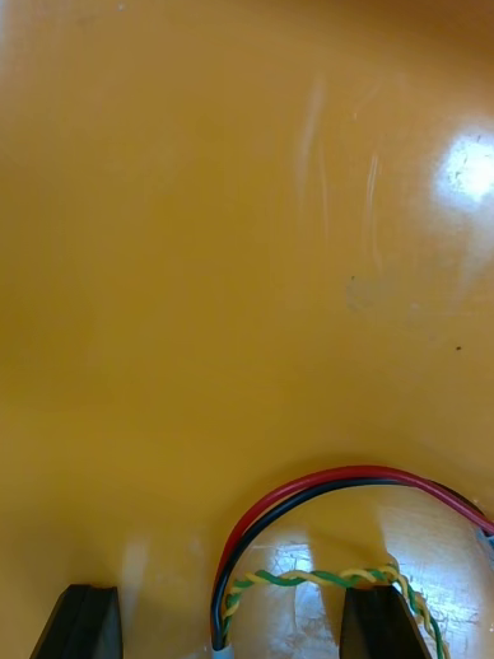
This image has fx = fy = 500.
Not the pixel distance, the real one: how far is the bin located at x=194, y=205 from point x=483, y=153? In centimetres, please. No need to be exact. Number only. 4
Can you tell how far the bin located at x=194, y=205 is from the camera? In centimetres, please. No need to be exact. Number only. 8
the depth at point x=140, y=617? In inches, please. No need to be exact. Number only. 4
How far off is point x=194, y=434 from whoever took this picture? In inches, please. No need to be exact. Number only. 3
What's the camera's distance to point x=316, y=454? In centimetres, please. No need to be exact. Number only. 9
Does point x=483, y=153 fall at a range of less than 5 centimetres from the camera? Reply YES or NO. NO
